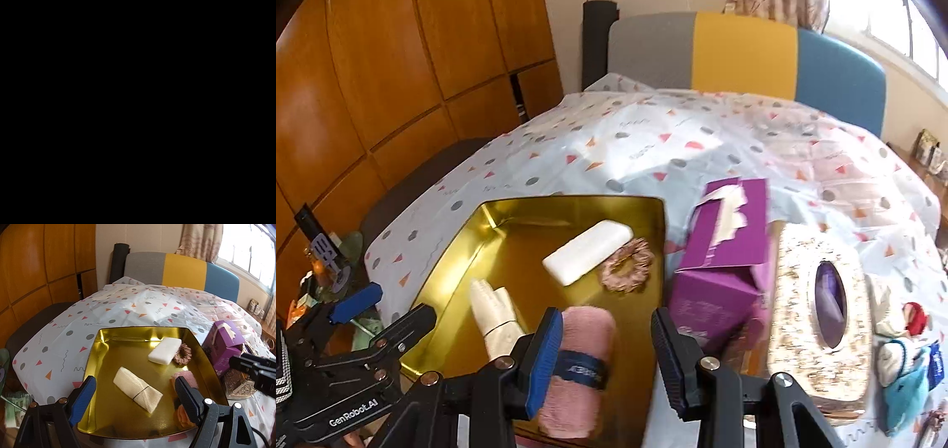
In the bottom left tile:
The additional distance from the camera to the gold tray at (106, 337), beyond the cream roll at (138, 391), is 143 mm.
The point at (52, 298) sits 793 mm from the camera.
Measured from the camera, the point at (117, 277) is 1105 mm away.
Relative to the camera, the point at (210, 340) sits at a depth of 271 mm.
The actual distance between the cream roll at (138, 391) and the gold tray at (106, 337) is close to 205 mm.
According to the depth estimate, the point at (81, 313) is 533 mm from the camera.
